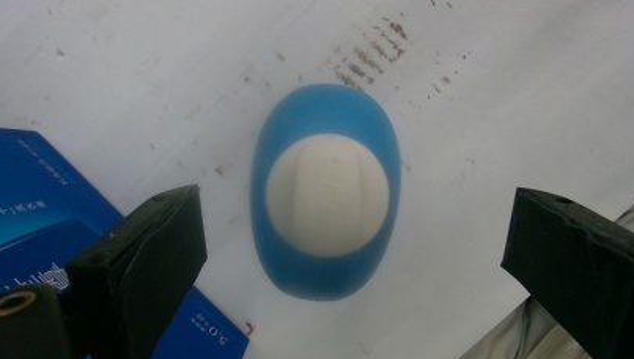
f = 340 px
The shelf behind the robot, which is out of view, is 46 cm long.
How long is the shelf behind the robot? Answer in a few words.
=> 46 cm
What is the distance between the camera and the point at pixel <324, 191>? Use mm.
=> about 83 millimeters
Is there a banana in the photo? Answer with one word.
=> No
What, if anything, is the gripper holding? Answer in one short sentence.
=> The gripper is open and isn't holding anything.
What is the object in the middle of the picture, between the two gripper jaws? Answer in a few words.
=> A blue oval object with a white round part
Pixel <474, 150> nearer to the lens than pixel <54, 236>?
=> no
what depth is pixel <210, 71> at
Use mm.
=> about 268 millimeters
